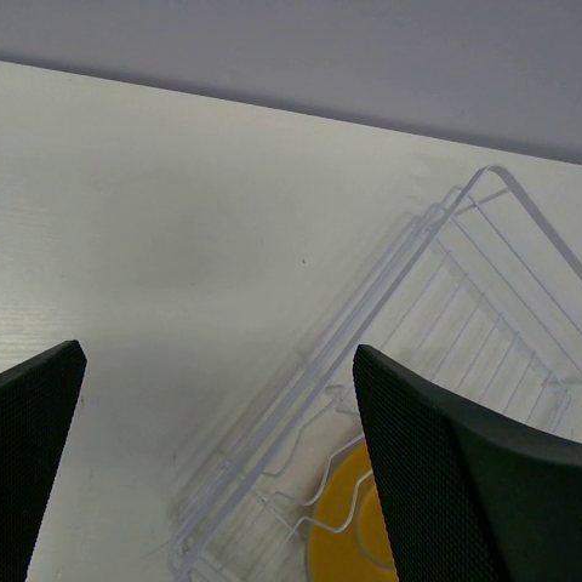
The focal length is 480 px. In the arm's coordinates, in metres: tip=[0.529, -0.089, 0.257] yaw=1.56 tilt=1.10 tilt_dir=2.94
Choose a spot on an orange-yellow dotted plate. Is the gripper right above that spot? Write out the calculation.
Orange-yellow dotted plate: pixel (337, 557)
Going straight down, the gripper lands at: (123, 367)
Error right in the image: about 0.149 m
Error up in the image: about -0.132 m
Image right, in the arm's axes = (cos(yaw), sin(yaw)) = (cos(1.56), sin(1.56)) = (0.011, 1.000)
Image up, in the arm's axes = (-sin(yaw), cos(yaw)) = (-1.000, 0.011)
Move = error right * image right + error up * image up = 0.149 * (0.011, 1.000) + (-0.132) * (-1.000, 0.011) = (0.134, 0.148) m
Target = tip + move = (0.529, -0.089) + (0.134, 0.148) = (0.663, 0.059) m
Length of the move = sqrt(0.134^2 + 0.148^2) = 0.200 m
Lined up (within 0.02 m)? 0.200 >= 0.02, so no
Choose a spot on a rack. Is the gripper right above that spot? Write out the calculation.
Rack: pixel (480, 300)
Going straight down, the gripper lands at: (123, 367)
Error right in the image: about 0.372 m
Error up in the image: about 0.080 m
Image right, in the arm's axes = (cos(yaw), sin(yaw)) = (cos(1.56), sin(1.56)) = (0.011, 1.000)
Image up, in the arm's axes = (-sin(yaw), cos(yaw)) = (-1.000, 0.011)
Move = error right * image right + error up * image up = 0.372 * (0.011, 1.000) + 0.080 * (-1.000, 0.011) = (-0.076, 0.373) m
Target = tip + move = (0.529, -0.089) + (-0.076, 0.373) = (0.453, 0.284) m
Length of the move = sqrt((-0.076)^2 + 0.373^2) = 0.381 m
Lined up (within 0.02 m)? 0.381 >= 0.02, so no
